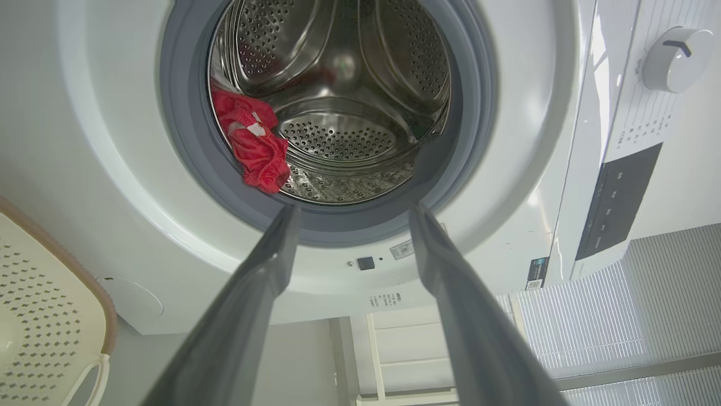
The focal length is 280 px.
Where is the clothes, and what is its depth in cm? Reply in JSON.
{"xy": [253, 149], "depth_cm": 39.3}
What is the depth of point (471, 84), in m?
0.269
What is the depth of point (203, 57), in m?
0.308
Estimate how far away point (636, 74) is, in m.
0.253
